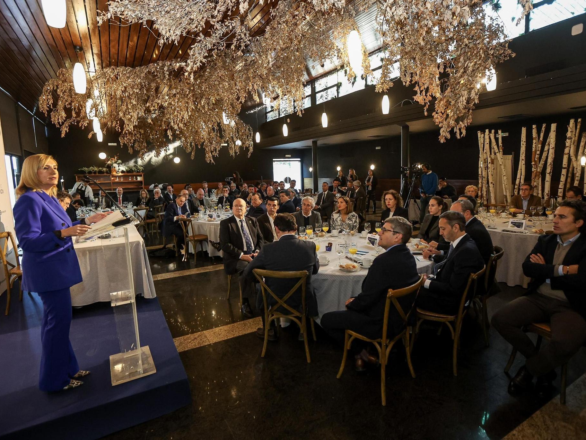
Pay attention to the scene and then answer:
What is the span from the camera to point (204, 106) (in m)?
5.54

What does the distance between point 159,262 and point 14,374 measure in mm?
3881

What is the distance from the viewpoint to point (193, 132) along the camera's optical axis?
608 cm

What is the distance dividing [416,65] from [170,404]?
10.8 feet

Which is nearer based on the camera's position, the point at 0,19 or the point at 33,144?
the point at 0,19

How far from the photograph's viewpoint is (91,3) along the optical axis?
3.24m

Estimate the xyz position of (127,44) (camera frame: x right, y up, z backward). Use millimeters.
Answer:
(-2298, 2443, -4551)

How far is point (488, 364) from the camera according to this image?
2851 mm

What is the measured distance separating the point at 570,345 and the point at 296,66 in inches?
153

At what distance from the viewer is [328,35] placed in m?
3.58

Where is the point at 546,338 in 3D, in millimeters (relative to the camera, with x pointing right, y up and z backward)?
(1880, -876, -2437)

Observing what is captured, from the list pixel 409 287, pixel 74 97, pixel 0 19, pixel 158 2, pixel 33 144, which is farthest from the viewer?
pixel 33 144

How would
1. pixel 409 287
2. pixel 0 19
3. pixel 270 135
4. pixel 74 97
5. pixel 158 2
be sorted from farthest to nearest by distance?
pixel 270 135 → pixel 74 97 → pixel 0 19 → pixel 158 2 → pixel 409 287

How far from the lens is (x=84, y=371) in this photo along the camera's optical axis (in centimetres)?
252

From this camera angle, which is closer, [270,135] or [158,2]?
[158,2]

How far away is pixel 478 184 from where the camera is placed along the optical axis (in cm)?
1118

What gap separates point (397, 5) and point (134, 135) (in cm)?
623

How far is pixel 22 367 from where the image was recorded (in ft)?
8.86

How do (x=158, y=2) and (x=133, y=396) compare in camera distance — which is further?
(x=158, y=2)

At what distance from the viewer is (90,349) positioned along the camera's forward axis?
297cm

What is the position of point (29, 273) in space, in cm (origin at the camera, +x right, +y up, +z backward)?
(-168, -34, -209)

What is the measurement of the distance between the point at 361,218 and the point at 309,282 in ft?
13.6

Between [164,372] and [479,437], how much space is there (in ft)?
7.32
